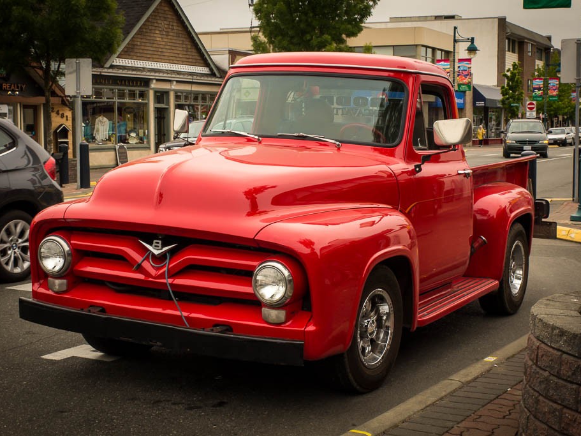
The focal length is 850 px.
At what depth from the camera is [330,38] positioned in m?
39.6

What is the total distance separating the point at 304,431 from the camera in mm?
4414

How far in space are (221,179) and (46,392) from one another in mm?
1675

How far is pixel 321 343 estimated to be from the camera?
14.1ft

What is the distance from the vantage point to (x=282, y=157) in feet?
17.0

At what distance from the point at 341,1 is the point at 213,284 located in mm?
37614

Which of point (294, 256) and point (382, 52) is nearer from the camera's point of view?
point (294, 256)

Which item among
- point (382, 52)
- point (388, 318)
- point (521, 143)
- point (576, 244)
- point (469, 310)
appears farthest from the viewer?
point (382, 52)

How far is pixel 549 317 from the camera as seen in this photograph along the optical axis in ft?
12.0

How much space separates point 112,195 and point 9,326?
252 centimetres

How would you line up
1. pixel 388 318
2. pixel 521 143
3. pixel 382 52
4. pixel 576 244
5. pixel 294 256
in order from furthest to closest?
pixel 382 52, pixel 521 143, pixel 576 244, pixel 388 318, pixel 294 256

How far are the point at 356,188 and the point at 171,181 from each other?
1124mm

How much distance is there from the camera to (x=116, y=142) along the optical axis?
35.4m

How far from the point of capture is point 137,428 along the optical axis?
438 cm

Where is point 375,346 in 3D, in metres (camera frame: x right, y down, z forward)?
(0.51, 0.76, 5.04)

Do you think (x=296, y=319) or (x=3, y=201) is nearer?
(x=296, y=319)

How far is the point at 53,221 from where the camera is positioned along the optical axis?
4900 millimetres

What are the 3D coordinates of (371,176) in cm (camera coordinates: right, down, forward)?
(50, -26, 524)

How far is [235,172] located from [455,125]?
6.05ft

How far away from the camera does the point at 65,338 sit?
21.0 feet

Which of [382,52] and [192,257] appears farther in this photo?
[382,52]

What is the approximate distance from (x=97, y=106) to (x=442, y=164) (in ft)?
98.0

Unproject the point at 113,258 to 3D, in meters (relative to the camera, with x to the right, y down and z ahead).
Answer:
(-1.00, 0.23, 4.80)
